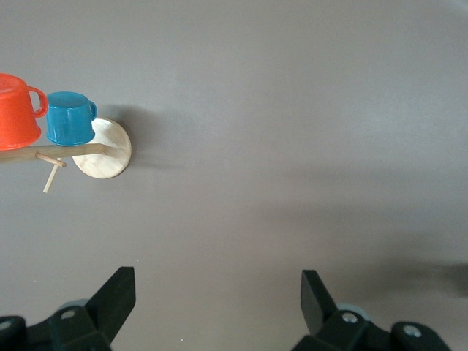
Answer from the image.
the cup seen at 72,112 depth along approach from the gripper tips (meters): 0.294
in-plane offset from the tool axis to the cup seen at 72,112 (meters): 0.250 to the left / 0.141 up
